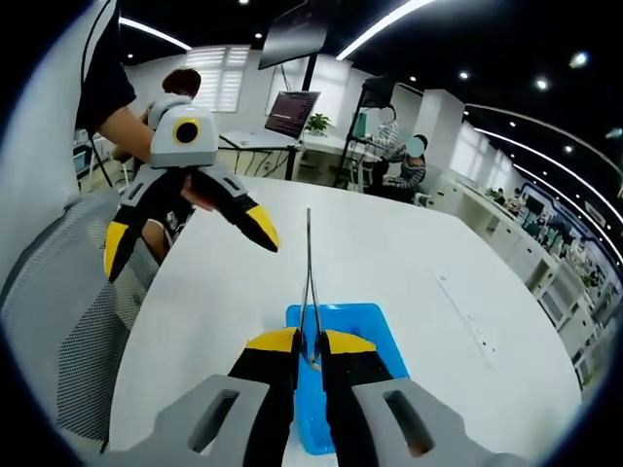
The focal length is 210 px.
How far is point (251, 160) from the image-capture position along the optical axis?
11.312 ft

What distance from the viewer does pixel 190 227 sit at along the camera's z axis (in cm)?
38.1

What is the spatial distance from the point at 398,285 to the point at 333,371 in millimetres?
346

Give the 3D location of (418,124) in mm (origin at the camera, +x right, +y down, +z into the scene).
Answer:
(2208, -2382, 3434)

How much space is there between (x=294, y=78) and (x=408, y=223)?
4.136 metres

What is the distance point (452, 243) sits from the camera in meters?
0.619

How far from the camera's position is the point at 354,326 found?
26.5cm

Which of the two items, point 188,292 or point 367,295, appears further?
point 367,295

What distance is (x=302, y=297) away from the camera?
306 millimetres

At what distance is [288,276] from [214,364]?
187mm

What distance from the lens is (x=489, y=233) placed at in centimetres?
268.0

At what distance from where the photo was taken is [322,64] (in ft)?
10.253

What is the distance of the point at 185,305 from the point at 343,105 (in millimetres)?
4516

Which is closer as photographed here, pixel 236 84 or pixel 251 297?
pixel 251 297

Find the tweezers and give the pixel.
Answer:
(309, 268)

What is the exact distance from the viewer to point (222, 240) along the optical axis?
371 millimetres

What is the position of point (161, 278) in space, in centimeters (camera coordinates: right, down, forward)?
(-23.9, 6.5, 25.4)

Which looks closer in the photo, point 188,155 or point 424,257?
point 188,155
